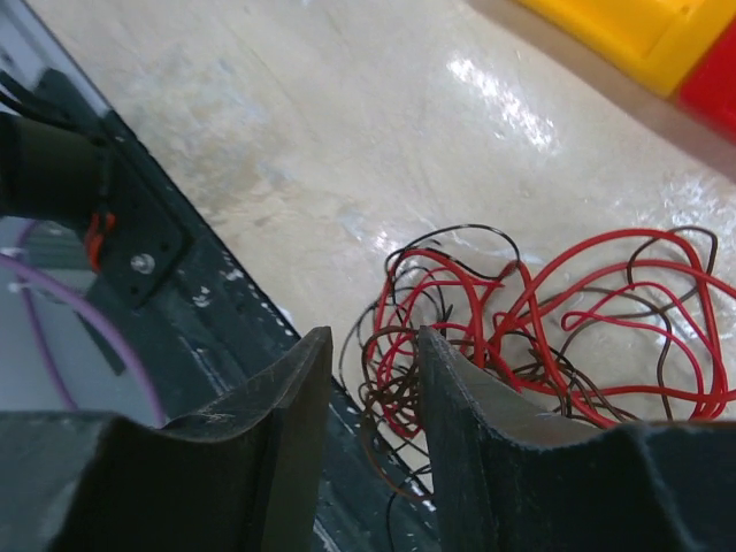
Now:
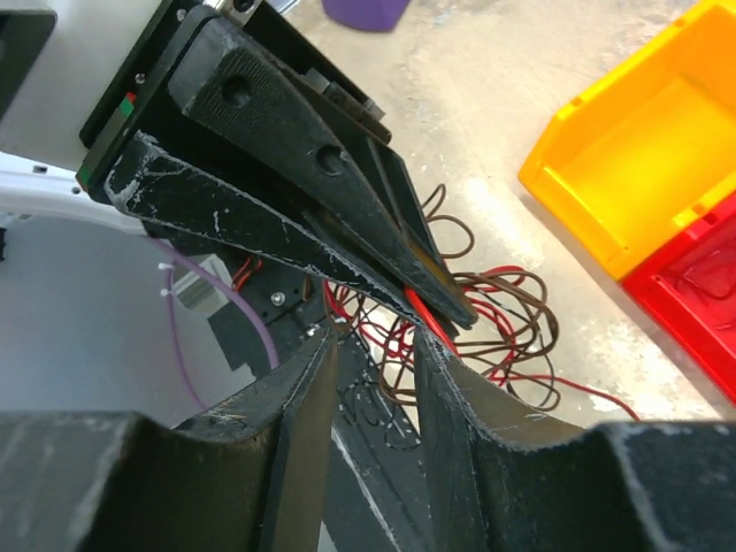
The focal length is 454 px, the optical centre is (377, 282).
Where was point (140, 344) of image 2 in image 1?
[10, 361]
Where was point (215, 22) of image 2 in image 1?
out of view
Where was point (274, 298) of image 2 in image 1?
[135, 264]
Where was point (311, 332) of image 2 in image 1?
[202, 303]
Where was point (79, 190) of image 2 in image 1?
out of view
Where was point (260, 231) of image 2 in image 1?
moved
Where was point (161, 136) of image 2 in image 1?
moved
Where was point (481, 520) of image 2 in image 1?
on the gripper
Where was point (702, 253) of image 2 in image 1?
out of view
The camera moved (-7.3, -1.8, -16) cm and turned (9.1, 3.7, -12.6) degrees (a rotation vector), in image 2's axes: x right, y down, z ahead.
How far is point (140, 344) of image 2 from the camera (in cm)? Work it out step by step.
Match in image 1: (10, 361)
Lens distortion: small
Without the rotation = (10, 361) rotated by (-9.1, -3.7, 12.6) degrees = (-70, 350)
Parallax in x = -70 − 140 = -210 px
Pixels from centre = -70 − 377 = -447 px
Depth = (focal length × move right − pixels from centre × move ahead) ÷ parallax = (454 × (-7.3) − (-447) × (-16)) ÷ (-210) = (-3314.2 − 7152) ÷ (-210) = -10466.2 ÷ (-210) = 49.8 cm
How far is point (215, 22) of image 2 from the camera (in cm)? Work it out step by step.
Match in image 1: out of view, so can't triangulate
Depth by eye ≈ 10.7 cm
